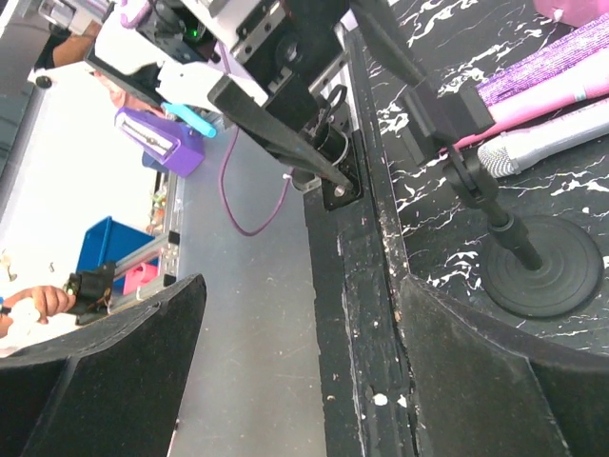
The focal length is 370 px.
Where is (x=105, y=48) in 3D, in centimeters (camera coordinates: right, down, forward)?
(-26.4, -24.3, 48.8)

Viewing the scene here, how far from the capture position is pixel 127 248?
6.631 feet

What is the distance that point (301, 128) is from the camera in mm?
328

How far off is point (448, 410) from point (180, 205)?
35.90 inches

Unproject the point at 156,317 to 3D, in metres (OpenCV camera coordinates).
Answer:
(-0.040, 0.023, 0.099)

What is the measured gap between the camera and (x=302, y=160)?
0.996ft

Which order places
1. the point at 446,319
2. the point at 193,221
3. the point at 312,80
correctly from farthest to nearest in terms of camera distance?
1. the point at 193,221
2. the point at 312,80
3. the point at 446,319

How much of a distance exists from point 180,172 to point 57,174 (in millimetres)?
1738

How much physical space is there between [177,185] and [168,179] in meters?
0.069

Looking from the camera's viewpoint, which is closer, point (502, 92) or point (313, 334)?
point (502, 92)

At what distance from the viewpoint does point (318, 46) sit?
0.291 metres

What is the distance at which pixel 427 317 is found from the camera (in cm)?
11.3

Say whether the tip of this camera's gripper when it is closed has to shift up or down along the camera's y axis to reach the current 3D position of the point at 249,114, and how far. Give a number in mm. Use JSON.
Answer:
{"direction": "up", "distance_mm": 102}

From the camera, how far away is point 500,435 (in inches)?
2.84

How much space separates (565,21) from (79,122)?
8.813 feet

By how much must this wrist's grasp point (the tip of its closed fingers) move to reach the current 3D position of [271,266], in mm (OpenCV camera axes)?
(-56, 38, 496)

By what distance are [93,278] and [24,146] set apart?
5.444 feet

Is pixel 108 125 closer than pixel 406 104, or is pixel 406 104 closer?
pixel 406 104

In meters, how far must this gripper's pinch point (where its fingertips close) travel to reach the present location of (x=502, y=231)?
0.197

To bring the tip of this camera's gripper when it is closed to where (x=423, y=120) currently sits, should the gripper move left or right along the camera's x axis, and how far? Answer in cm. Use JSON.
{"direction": "right", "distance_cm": 5.7}

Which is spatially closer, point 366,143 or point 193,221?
point 366,143

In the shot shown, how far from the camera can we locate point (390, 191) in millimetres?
536

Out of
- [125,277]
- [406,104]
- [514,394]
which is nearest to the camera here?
[514,394]

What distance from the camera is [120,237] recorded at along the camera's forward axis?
2.019 m

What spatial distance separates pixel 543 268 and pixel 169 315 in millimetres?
377

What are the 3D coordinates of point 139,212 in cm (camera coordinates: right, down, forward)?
(-115.2, -13.6, 258.6)

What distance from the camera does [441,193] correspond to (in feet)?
1.580
